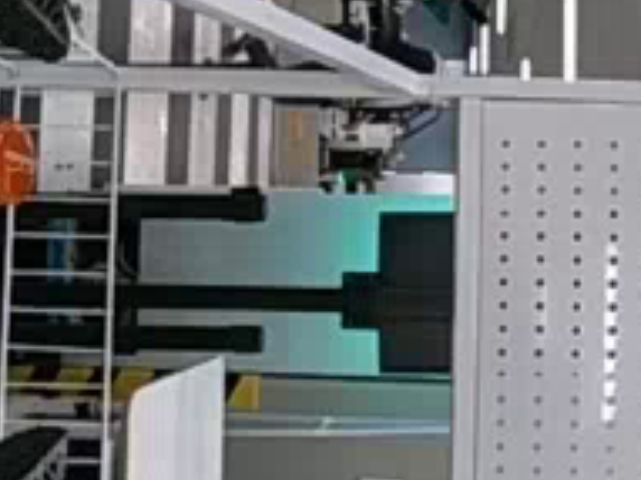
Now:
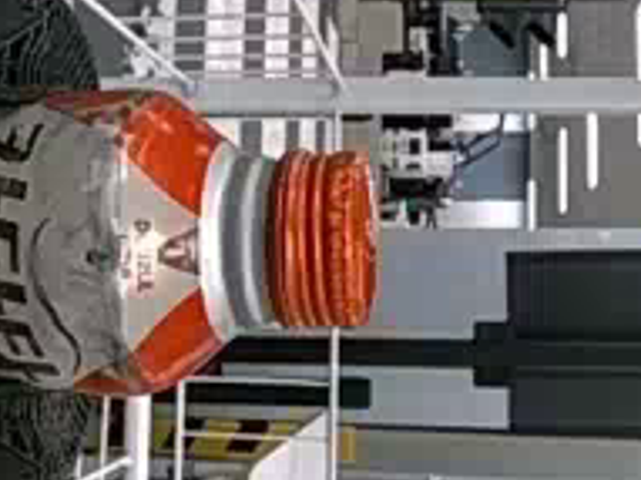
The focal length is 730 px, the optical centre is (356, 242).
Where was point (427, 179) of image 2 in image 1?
[368, 151]
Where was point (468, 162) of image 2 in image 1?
[408, 135]
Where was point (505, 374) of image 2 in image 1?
[369, 317]
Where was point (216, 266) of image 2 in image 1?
out of view
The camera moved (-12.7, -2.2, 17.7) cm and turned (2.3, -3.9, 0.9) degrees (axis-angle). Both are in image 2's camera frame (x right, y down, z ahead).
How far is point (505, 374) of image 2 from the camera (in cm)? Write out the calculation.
Same point in image 1: (369, 317)
Lens distortion: small
Corrected for the turn = (369, 317) rotated by (-2.3, 3.9, -0.9) degrees = (420, 346)
Disparity in x = 420 - 505 = -85 px
Pixels from centre = 420 - 356 = 64 px
Depth = (focal length * move right - pixels from centre * move ahead) / disparity = (730 * (-12.7) - 64 * 17.7) / (-85) = (-9271 - 1132.8) / (-85) = -10403.8 / (-85) = 122.4 cm
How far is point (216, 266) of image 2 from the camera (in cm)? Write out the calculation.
Same point in image 1: out of view, so can't triangulate
Depth by eye ≈ 14.0 cm
